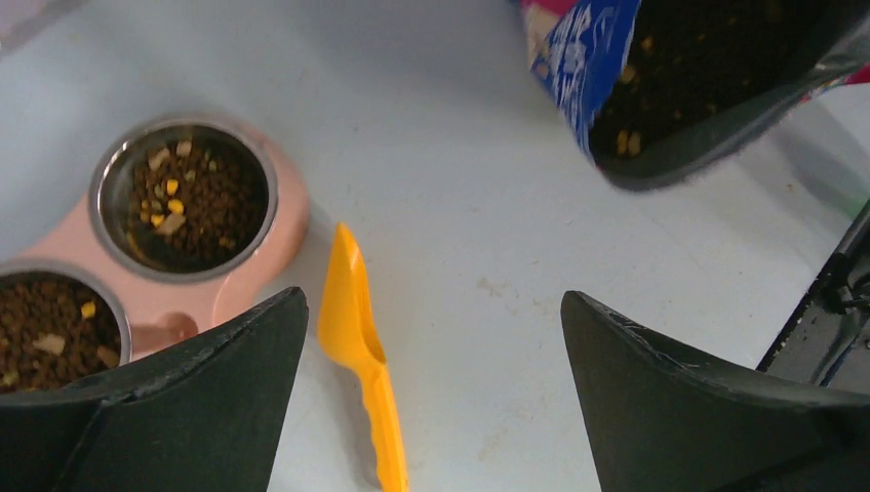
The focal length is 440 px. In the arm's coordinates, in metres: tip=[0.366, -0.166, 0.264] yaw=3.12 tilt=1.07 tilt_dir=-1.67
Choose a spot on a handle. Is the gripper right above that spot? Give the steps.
Handle: at (379, 402)
Going straight down, the gripper lands at: (396, 317)
Offset right in the picture ≈ -0.014 m
Offset up in the picture ≈ -0.067 m
Picture right, in the arm's axes = (cos(yaw), sin(yaw)) = (cos(3.12), sin(3.12)) = (-1.000, 0.022)
Picture up, in the arm's axes = (-sin(yaw), cos(yaw)) = (-0.022, -1.000)
Move = offset right × picture right + offset up × picture up = -0.014 × (-1.000, 0.022) + (-0.067) × (-0.022, -1.000) = (0.015, 0.067) m
Goal = tip + move = (0.366, -0.166) + (0.015, 0.067) = (0.381, -0.099) m
Distance to move = √(0.015² + 0.067²) = 0.069 m
Lined up (within 0.02 m)? 0.069 ≥ 0.02, so no
